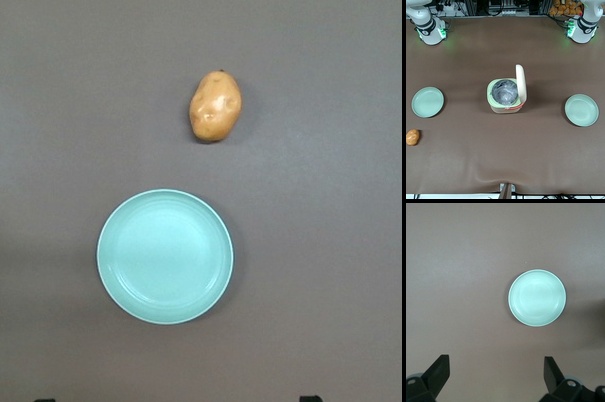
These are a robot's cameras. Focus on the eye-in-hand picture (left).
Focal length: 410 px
The pale green plate at column 165, row 257 measures twenty centimetres across.
Measured from the camera, the pale green plate at column 165, row 257 is sixty-one centimetres away.
